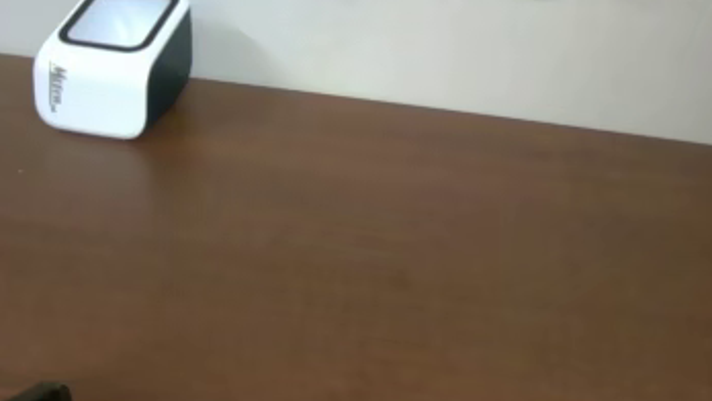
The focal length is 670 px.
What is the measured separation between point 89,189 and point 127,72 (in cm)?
9.6

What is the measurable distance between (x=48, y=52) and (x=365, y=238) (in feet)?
0.937

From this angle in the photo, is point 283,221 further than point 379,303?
Yes

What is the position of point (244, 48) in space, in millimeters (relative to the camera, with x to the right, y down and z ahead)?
(-103, -143, 624)

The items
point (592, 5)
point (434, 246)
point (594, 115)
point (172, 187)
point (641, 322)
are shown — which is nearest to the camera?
point (641, 322)

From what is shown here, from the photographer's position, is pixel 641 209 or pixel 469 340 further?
pixel 641 209

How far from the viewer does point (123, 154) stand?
50.5 cm

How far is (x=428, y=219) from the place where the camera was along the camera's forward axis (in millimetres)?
461

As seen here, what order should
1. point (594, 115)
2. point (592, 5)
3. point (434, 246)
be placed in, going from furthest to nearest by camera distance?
1. point (594, 115)
2. point (592, 5)
3. point (434, 246)

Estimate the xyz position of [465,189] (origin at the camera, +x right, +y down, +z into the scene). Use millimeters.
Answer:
(84, -9, 501)

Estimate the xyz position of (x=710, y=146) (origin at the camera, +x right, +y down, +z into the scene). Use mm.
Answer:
(335, -51, 603)

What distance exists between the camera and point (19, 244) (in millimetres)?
406

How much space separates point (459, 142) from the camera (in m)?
0.570

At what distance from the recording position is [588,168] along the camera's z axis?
543 millimetres

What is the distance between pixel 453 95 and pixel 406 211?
0.634 feet

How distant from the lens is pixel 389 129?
0.579 m

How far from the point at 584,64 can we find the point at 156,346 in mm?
436

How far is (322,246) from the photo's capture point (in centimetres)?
42.7

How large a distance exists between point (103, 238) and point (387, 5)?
0.315 meters

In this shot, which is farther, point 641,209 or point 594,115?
point 594,115

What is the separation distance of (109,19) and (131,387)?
1.090ft

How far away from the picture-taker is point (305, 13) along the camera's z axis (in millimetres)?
597

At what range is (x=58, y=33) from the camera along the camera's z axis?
0.526 meters
